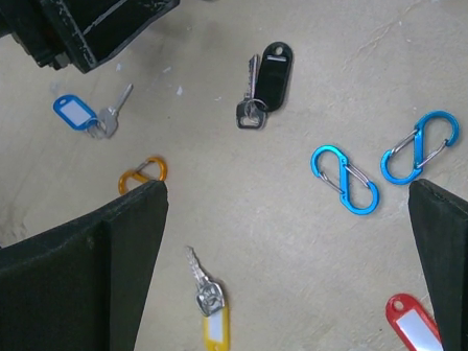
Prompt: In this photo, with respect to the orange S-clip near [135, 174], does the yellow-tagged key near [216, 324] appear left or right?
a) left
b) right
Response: b) right

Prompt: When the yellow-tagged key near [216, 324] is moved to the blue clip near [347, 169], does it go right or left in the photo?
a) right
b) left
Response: a) right

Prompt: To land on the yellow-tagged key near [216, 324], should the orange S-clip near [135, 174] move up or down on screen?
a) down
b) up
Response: a) down

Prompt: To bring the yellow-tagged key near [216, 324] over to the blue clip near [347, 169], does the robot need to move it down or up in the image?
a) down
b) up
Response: b) up

